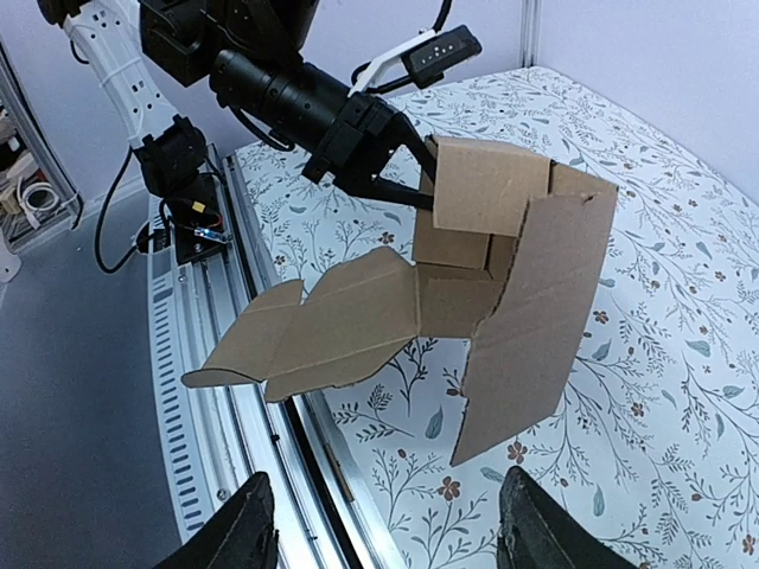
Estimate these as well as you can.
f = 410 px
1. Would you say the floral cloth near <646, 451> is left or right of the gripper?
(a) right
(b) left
(a) right
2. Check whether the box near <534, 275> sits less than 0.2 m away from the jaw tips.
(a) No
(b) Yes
(b) Yes
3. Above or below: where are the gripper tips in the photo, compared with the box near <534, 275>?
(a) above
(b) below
(b) below
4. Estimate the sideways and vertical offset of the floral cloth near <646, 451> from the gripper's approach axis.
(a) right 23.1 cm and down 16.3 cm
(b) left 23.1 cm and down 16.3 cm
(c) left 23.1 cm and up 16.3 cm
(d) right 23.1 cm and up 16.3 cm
(a) right 23.1 cm and down 16.3 cm
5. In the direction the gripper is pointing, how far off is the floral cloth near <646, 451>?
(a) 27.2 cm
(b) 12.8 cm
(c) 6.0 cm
(b) 12.8 cm
